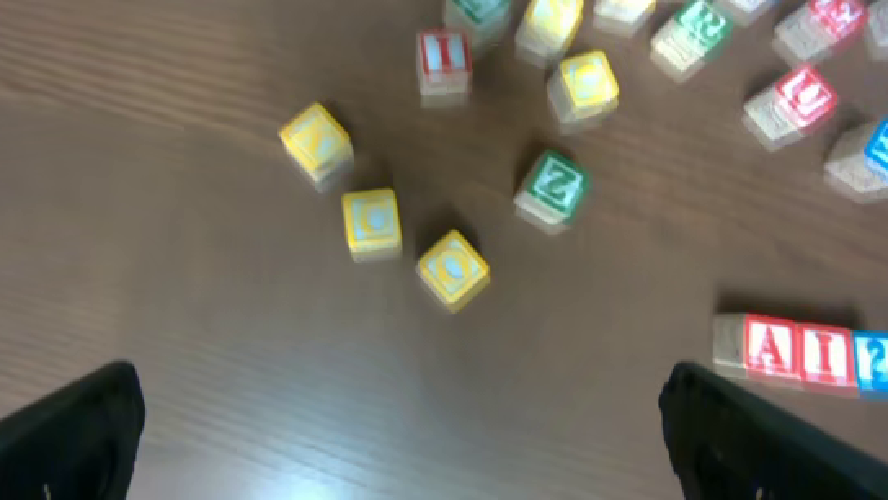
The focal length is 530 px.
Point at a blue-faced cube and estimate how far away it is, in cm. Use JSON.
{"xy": [870, 167], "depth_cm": 31.5}
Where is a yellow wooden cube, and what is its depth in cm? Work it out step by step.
Pixel: (315, 139)
Opposite edges: (295, 117), (340, 171)
Size in pixels = √((340 - 295)² + (171 - 117)²) = 70 px
Real size ≈ 4.2 cm
Distance = focal length × real size / size in pixels = 530 × 4.2 / 70 = 31.8 cm
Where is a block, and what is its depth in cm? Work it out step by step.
Pixel: (452, 268)
Opposite edges: (432, 249), (474, 295)
Size in pixels = √((474 - 432)² + (295 - 249)²) = 62 px
Real size ≈ 3.5 cm
Distance = focal length × real size / size in pixels = 530 × 3.5 / 62 = 29.9 cm
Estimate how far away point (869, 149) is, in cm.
31.1
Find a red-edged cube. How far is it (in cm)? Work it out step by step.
Pixel: (826, 342)
Opposite edges: (827, 327), (827, 391)
Size in pixels = 391 - 327 = 64 px
Real size ≈ 3.4 cm
Distance = focal length × real size / size in pixels = 530 × 3.4 / 64 = 28.2 cm
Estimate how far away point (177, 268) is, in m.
0.32
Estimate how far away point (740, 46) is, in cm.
35.6
